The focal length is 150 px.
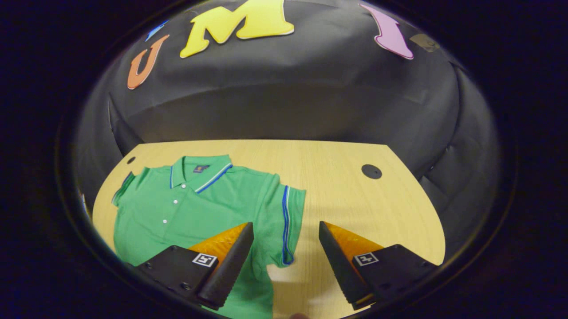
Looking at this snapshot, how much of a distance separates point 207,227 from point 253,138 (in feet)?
1.024

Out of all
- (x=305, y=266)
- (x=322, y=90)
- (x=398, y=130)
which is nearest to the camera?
(x=305, y=266)

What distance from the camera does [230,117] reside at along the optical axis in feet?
1.194

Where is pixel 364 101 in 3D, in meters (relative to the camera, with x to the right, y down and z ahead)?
(0.215, -0.188, 0.303)

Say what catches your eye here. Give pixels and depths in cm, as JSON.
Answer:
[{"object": "blue-striped sleeve", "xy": [288, 212], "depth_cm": 20.7}, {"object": "wooden table", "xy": [346, 195], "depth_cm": 23.3}]

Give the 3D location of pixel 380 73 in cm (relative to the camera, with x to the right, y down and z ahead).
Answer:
(25.2, -26.8, 23.2)

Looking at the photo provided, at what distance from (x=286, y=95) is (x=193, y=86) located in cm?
27.4

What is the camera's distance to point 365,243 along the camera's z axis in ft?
0.268

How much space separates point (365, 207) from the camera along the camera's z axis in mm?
205

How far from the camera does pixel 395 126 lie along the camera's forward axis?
333 mm

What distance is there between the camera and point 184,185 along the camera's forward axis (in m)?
0.238

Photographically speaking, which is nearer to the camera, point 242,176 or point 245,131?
point 242,176

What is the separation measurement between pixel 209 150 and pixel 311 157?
282mm

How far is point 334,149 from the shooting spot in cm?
36.2

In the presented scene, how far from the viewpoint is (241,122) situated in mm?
375

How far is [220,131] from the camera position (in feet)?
1.304

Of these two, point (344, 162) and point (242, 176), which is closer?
point (242, 176)

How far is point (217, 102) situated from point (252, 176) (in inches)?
10.17
